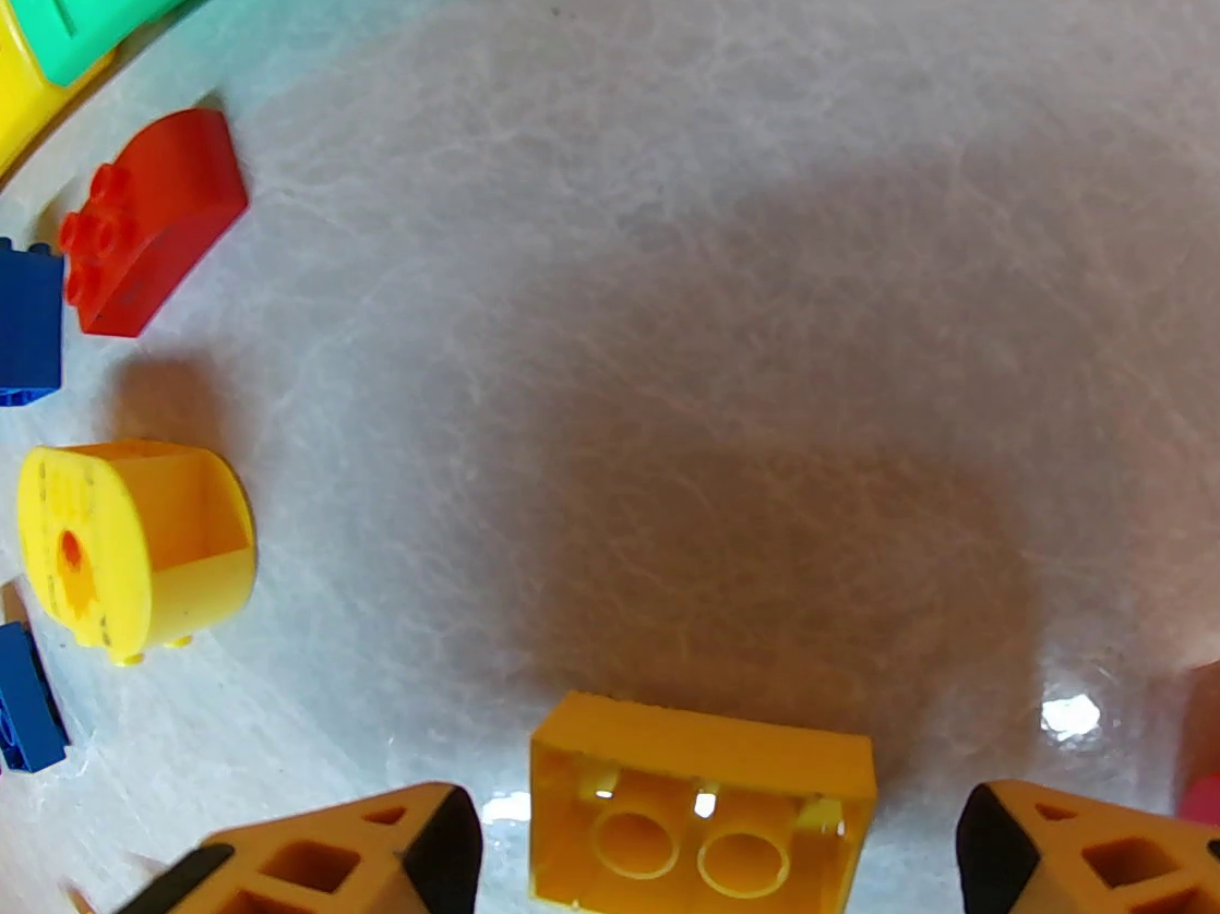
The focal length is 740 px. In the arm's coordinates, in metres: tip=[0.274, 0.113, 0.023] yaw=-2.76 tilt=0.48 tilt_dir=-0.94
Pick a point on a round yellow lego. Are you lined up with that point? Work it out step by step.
Round yellow lego: pixel (139, 541)
Going straight down, the gripper lands at: (715, 801)
Gap right in the image: about -0.097 m
Gap up in the image: about 0.032 m
Image right, in the arm's axes = (cos(yaw), sin(yaw)) = (cos(-2.76), sin(-2.76)) = (-0.928, -0.372)
Image up, in the arm's axes = (-sin(yaw), cos(yaw)) = (0.372, -0.928)
Move = gap right * image right + gap up * image up = -0.097 * (-0.928, -0.372) + 0.032 * (0.372, -0.928) = (0.102, 0.006) m
Goal = tip + move = (0.274, 0.113) + (0.102, 0.006) = (0.376, 0.119) m
Distance to move = sqrt(0.102^2 + 0.006^2) = 0.102 m
Lined up (within 0.02 m)? 0.102 >= 0.02, so no
